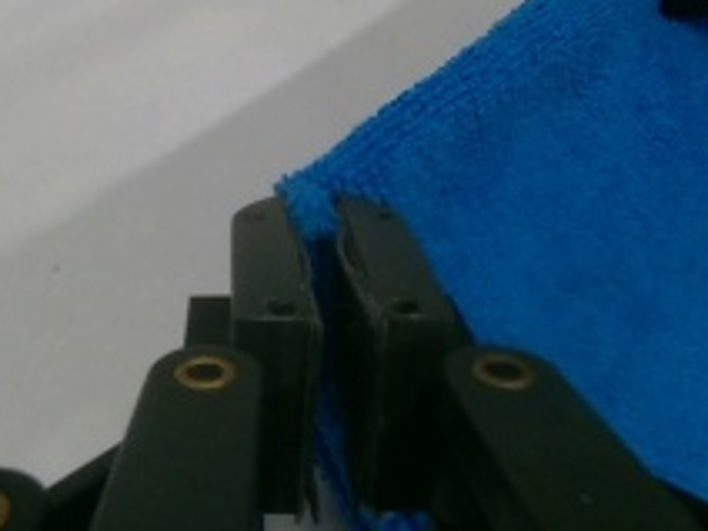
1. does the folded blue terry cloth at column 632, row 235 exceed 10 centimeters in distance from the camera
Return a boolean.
true
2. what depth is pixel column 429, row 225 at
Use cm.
approx. 13.9 centimeters
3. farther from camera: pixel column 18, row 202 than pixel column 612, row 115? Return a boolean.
false
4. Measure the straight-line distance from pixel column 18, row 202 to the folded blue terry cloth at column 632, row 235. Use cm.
approx. 13.7 centimeters
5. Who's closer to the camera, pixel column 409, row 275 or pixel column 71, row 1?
pixel column 409, row 275
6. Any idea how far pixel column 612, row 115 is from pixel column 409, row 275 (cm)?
approx. 11.1 centimeters
